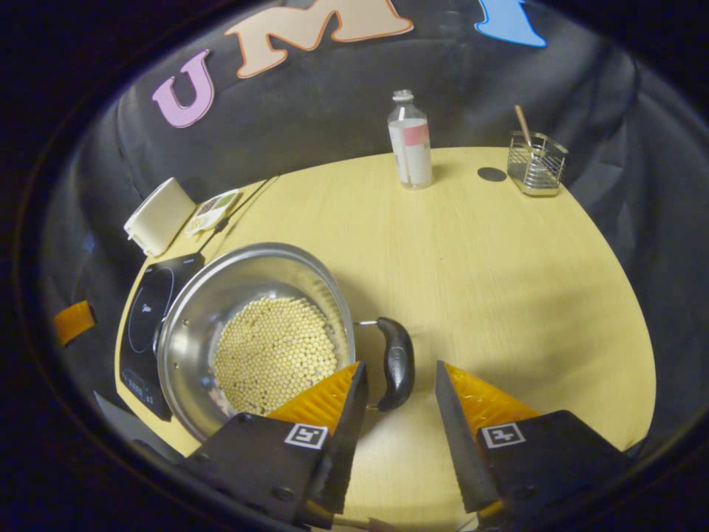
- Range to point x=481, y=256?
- About 26.5 cm.
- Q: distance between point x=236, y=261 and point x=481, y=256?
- About 30.7 cm.
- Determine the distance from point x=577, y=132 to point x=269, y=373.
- About 79.1 cm.
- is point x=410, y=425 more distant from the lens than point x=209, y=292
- No.
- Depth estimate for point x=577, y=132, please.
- About 27.5 cm.
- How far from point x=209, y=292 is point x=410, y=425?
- About 30.1 cm.
